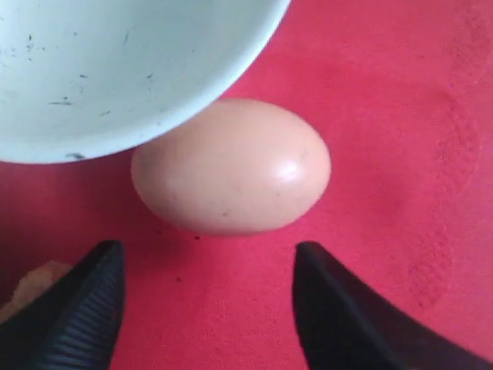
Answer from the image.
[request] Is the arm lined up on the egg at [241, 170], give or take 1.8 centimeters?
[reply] no
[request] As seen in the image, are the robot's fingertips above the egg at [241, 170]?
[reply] no
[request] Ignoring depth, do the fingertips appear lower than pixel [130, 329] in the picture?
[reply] no
